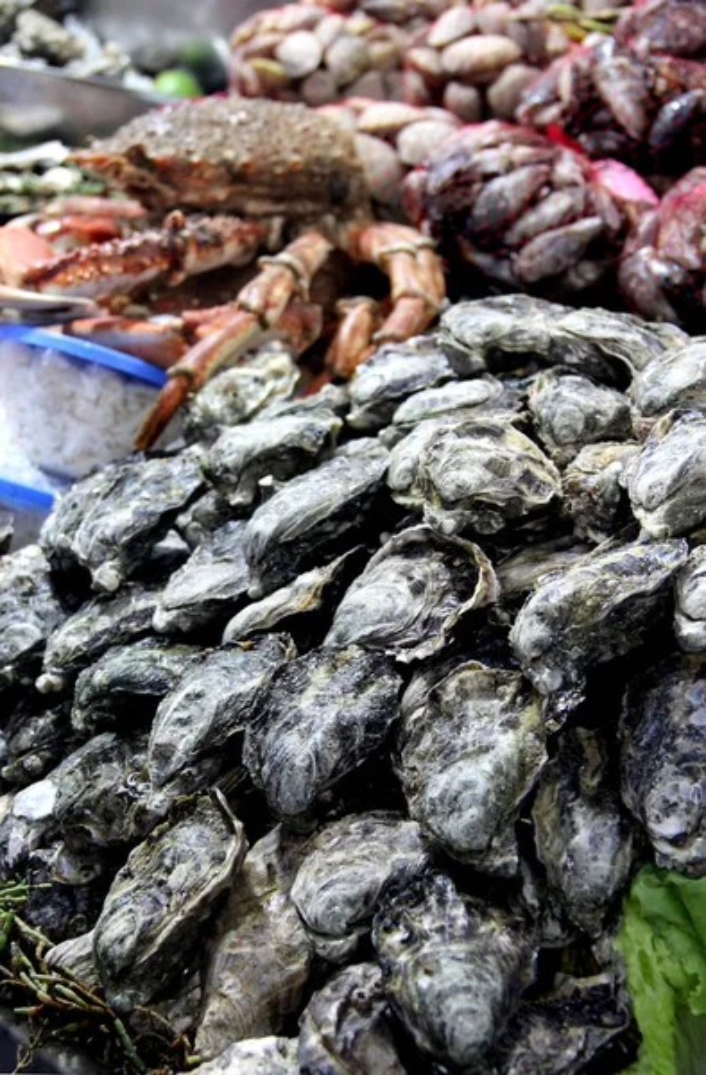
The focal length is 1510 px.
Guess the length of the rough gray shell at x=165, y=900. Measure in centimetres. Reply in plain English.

It measures roughly 9.5 cm.

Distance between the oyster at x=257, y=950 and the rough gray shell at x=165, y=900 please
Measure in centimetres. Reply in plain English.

Somewhere around 4.3 cm.

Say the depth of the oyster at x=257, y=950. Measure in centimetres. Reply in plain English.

The depth is 63.1 cm.

